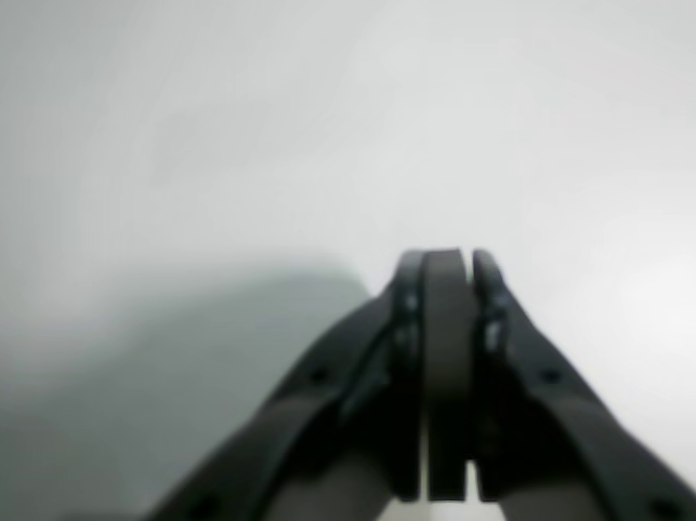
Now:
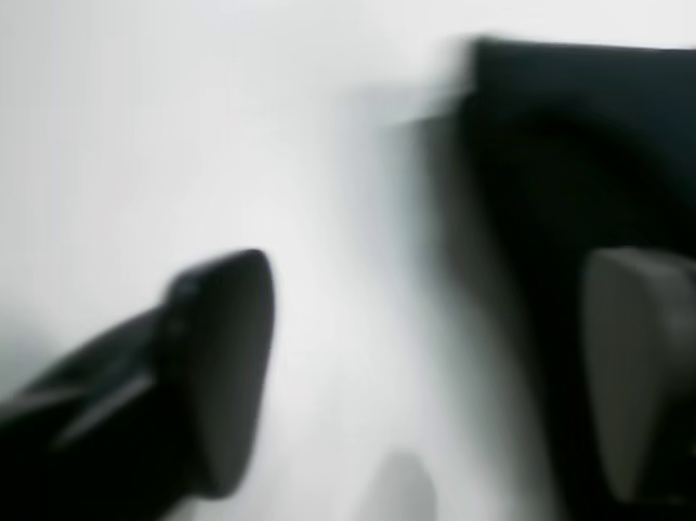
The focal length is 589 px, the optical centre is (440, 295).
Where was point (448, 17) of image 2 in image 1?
out of view
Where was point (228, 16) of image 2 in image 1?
out of view
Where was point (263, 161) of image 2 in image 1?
out of view
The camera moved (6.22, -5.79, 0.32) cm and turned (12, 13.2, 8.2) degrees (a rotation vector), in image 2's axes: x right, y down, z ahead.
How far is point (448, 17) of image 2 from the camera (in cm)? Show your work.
Same point in image 1: out of view, so can't triangulate
Estimated depth ≈ 23.6 cm
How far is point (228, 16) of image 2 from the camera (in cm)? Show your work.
Same point in image 1: out of view, so can't triangulate
Estimated depth ≈ 19.8 cm
